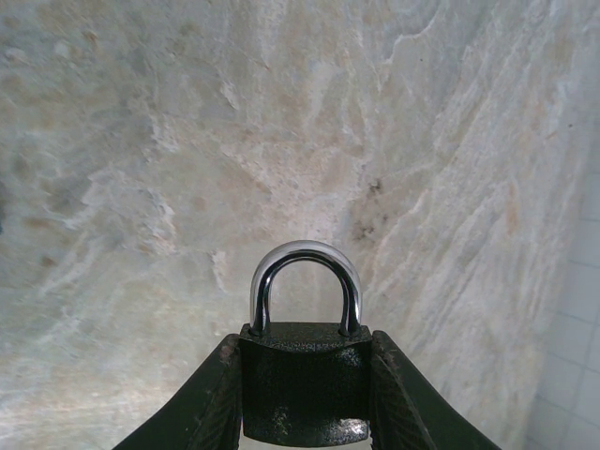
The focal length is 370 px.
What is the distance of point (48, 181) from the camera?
15.3 cm

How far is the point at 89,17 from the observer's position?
0.153 metres

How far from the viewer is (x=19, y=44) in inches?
5.57

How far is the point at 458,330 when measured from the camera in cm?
35.4

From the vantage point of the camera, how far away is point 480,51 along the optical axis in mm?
307

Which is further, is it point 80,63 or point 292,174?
point 292,174

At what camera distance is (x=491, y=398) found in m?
0.420

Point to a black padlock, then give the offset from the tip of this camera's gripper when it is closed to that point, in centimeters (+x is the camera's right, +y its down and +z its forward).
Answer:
(305, 389), offset (0.0, 0.7, -0.6)

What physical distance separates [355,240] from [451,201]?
0.112m

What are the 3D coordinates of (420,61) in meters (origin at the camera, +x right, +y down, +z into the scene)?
(0.089, -0.121, 0.268)

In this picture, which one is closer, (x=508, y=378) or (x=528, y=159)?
(x=528, y=159)

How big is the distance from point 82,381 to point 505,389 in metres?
0.457

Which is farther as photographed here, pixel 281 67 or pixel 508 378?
pixel 508 378

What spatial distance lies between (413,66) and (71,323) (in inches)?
10.47

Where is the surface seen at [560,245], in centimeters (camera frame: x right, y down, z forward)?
(33.2, 2.3, 46.2)

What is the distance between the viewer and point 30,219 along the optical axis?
15.2 cm

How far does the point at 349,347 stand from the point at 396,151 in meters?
0.205

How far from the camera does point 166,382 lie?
196 millimetres
